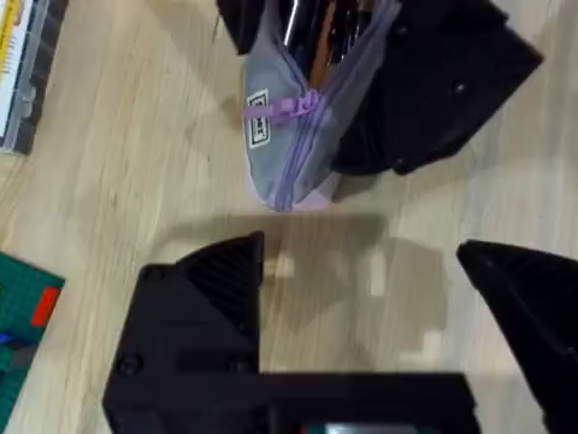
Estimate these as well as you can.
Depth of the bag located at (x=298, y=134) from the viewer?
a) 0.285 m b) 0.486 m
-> a
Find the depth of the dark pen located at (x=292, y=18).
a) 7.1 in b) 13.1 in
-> b
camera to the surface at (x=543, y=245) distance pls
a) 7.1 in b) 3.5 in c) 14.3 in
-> c
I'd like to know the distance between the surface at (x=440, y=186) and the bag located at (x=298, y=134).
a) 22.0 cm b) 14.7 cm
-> b
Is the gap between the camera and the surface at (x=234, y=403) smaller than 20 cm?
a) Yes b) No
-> a
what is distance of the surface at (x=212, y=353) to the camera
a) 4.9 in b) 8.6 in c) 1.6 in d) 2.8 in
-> a
